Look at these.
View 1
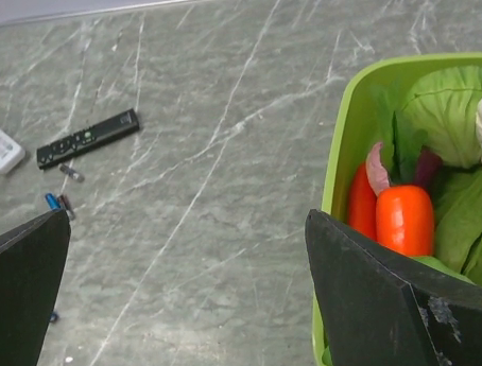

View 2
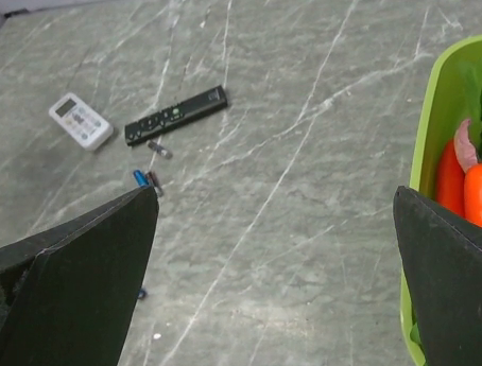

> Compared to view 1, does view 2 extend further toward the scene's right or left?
left
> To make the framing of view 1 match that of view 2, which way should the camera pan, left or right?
left
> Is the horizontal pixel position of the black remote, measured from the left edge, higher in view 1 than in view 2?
no
